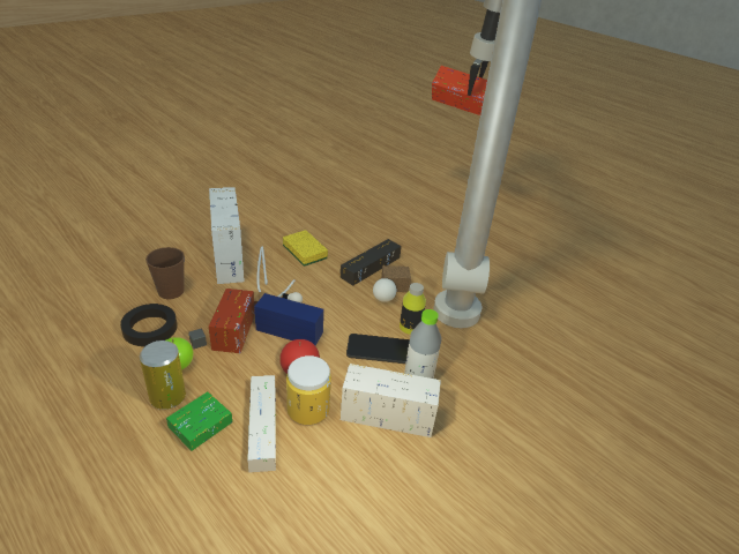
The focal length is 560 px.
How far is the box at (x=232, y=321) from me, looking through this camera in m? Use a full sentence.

The distance from the camera to the box at (x=232, y=321) is 1.16 m.

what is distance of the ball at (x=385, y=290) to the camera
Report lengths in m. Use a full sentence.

From the look of it, the ball at (x=385, y=290) is 1.32 m from the camera.

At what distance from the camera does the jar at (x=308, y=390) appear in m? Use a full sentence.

The jar at (x=308, y=390) lies at roughly 0.99 m from the camera.

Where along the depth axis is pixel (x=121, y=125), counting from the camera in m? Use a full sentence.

The distance from the camera to pixel (x=121, y=125) is 2.06 m.

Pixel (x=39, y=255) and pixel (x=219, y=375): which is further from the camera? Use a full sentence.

Comparing pixel (x=219, y=375) and pixel (x=39, y=255), the more distant object is pixel (x=39, y=255).

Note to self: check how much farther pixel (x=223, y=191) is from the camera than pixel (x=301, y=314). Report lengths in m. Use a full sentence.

With pixel (x=301, y=314) set to zero depth, pixel (x=223, y=191) sits at 0.22 m.

